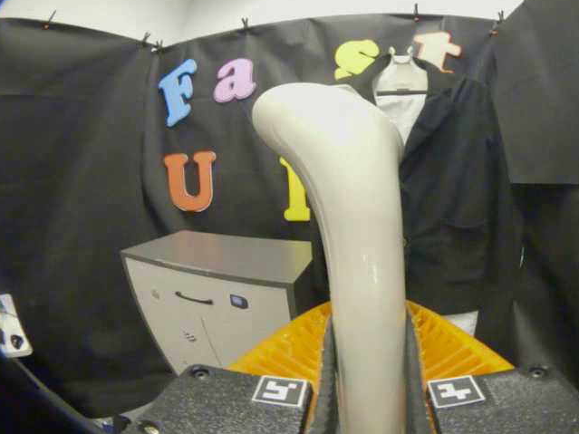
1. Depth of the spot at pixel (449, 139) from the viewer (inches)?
20.2
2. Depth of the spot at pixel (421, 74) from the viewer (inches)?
21.5
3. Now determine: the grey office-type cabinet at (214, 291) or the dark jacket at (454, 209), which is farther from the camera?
grey office-type cabinet
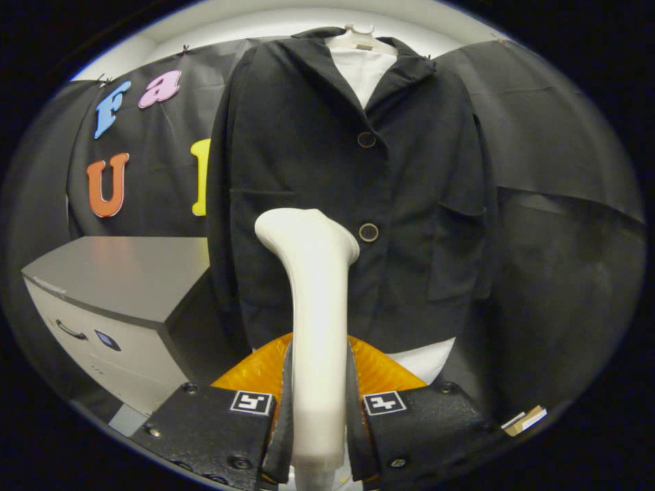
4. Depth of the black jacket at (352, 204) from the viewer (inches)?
10.0
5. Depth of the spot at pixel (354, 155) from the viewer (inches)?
9.5
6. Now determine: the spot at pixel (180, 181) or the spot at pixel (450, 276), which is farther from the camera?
spot at pixel (180, 181)
